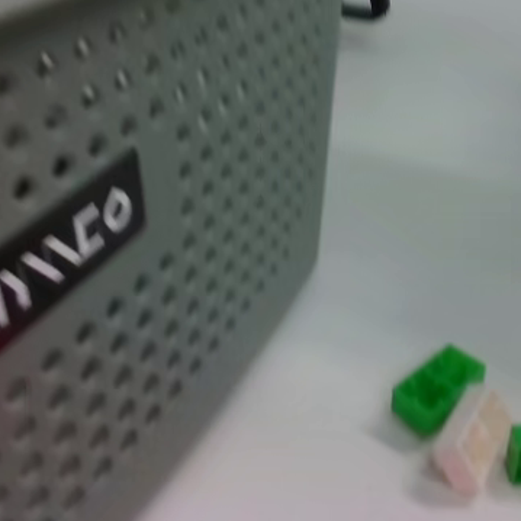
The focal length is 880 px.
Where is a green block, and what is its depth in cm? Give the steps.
Location: (425, 398)
Endpoints: (417, 370), (456, 404)
Span in the image = √((456 − 417)² + (404 − 370)²) = 52 px
True span ≈ 1.7 cm
Depth = focal length × true span / span in the image = 880 × 1.7 / 52 = 28.8 cm
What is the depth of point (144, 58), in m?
0.190
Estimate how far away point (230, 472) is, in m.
0.267
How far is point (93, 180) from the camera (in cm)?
18.3
